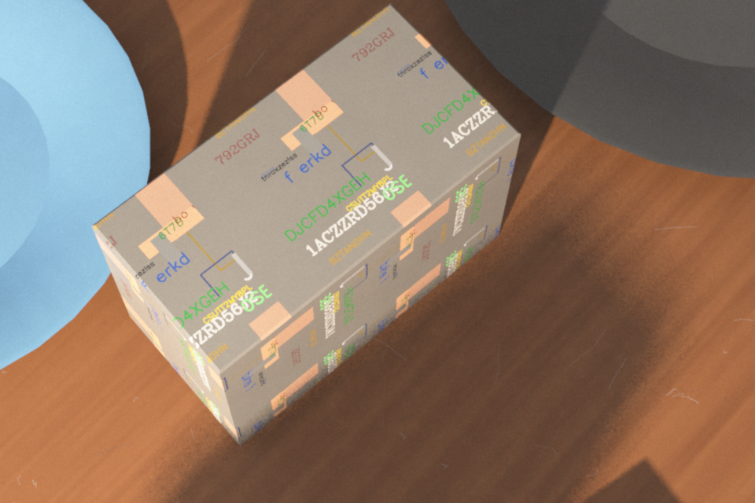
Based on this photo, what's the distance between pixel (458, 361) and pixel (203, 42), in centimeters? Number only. 15.8
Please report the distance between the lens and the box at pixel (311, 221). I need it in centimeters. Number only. 45.7
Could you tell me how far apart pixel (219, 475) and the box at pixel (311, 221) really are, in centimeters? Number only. 10.7
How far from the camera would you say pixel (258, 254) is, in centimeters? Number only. 45.3
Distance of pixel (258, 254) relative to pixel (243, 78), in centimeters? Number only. 13.5
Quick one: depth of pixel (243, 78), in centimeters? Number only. 57.0
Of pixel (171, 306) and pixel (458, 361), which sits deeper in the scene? pixel (458, 361)
